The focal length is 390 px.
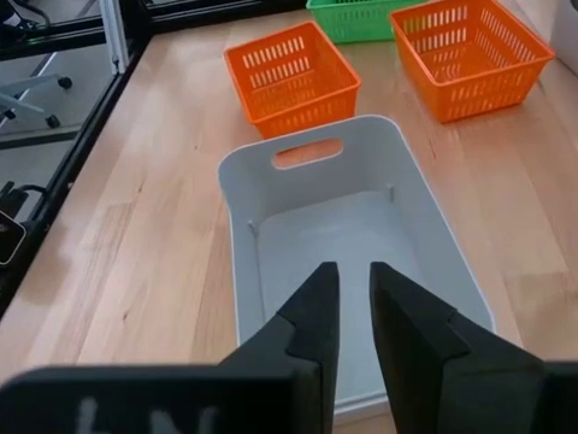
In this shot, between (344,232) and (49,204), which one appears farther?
(49,204)

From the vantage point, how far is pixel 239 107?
48.0cm

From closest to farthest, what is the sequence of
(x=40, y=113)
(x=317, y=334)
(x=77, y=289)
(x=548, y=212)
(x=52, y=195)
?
(x=317, y=334) < (x=548, y=212) < (x=77, y=289) < (x=52, y=195) < (x=40, y=113)

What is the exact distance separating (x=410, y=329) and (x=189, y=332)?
0.266 metres

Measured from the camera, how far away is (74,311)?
35.1cm

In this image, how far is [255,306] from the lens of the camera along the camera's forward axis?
0.942 feet

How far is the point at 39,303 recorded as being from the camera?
36.7 cm

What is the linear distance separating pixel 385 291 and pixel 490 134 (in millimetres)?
337

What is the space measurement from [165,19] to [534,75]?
553 mm

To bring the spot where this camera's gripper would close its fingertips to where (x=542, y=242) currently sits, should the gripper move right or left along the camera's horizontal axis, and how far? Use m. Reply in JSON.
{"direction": "right", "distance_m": 0.173}

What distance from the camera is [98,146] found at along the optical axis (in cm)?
49.9

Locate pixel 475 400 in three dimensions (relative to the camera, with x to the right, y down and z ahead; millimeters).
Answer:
(25, 24, 49)

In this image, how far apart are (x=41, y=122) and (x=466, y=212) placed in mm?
2342

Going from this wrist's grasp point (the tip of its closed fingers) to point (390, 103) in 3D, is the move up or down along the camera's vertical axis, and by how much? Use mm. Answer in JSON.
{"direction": "up", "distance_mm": 145}

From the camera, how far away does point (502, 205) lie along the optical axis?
30.7 cm

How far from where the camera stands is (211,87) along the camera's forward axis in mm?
522

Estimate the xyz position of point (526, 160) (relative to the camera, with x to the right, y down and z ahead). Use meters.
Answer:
(0.213, -0.050, 0.329)

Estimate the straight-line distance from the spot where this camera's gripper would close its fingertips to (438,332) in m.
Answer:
0.044

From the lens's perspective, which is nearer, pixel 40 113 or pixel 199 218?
pixel 199 218

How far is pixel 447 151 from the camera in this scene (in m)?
0.359

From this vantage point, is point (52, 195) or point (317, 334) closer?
point (317, 334)

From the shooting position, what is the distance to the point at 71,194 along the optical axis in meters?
0.453

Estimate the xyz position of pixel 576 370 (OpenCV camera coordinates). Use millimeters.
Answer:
(26, 14, 33)

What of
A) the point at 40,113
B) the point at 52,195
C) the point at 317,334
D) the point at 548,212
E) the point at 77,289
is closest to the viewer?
the point at 317,334

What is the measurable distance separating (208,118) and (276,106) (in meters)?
0.084

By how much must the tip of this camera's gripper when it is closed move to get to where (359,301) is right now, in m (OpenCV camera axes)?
(0.032, 0.045, 0.180)

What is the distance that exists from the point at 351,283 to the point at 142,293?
17.8 cm
